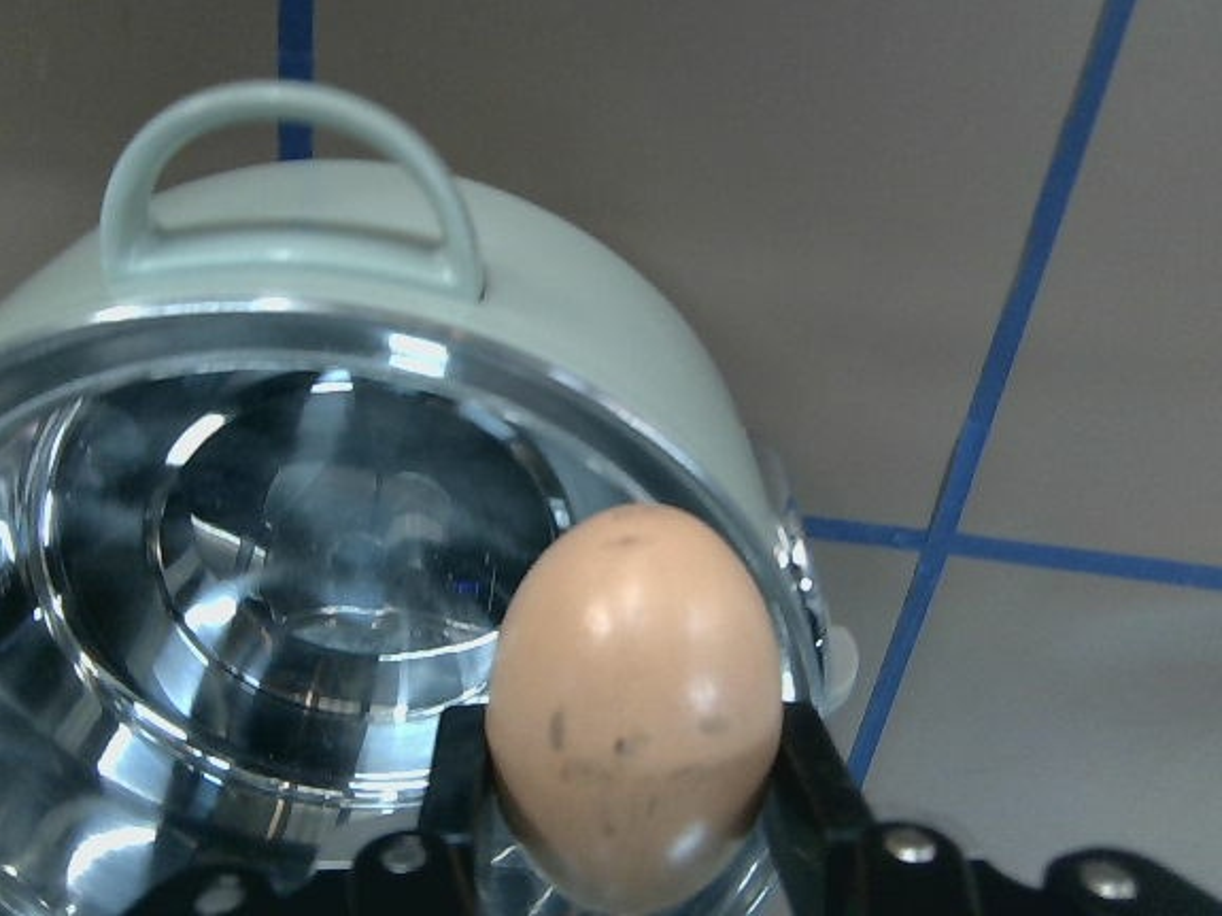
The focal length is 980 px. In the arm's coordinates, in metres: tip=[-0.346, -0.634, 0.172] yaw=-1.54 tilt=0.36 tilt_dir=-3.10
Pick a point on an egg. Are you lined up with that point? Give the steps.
Egg: pixel (634, 713)
Going straight down, the gripper lands at: (582, 349)
Error right in the picture ≈ -0.001 m
Error up in the picture ≈ 0.029 m, ignoring height (the point only appears below the landing spot because of the viewpoint)
Picture right, in the arm's axes = (cos(yaw), sin(yaw)) = (cos(-1.54), sin(-1.54)) = (0.031, -1.000)
Picture up, in the arm's axes = (-sin(yaw), cos(yaw)) = (1.000, 0.031)
Move = error right × picture right + error up × picture up = -0.001 × (0.031, -1.000) + 0.029 × (1.000, 0.031) = (0.029, 0.002) m
Goal = tip + move = (-0.346, -0.634) + (0.029, 0.002) = (-0.317, -0.632) m
Length of the move = √(0.029² + 0.002²) = 0.029 m
Lined up (within 0.02 m)? 0.029 ≥ 0.02, so no
